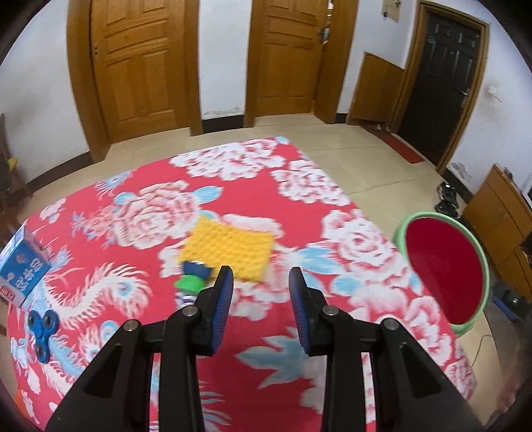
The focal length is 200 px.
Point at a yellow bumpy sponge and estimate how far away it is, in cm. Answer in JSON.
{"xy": [229, 249], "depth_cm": 18.8}
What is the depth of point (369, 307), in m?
0.166
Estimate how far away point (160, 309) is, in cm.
15.4
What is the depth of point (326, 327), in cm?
6.9
